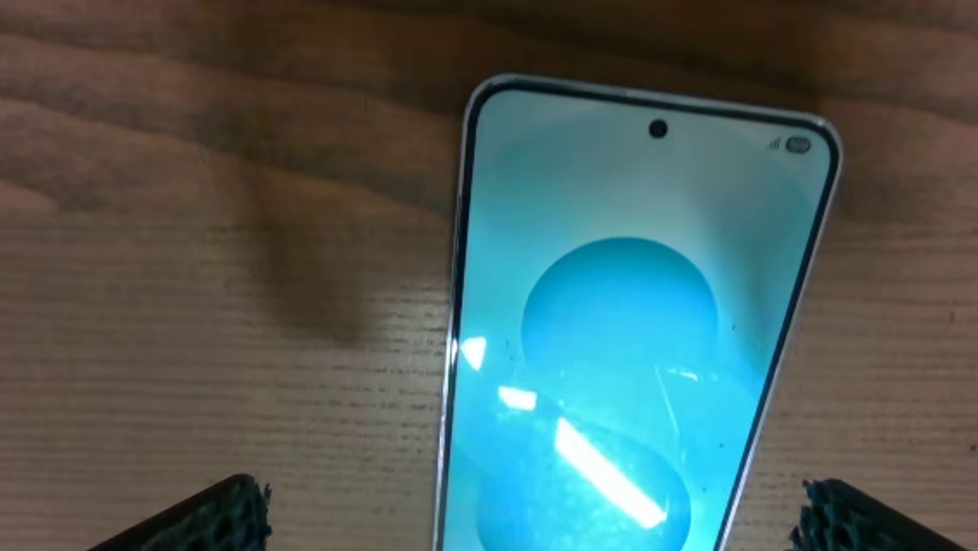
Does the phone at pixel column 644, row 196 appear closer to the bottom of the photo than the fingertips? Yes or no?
no
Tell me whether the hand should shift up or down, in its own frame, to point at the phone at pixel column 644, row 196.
up
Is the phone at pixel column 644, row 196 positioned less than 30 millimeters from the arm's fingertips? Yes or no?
no
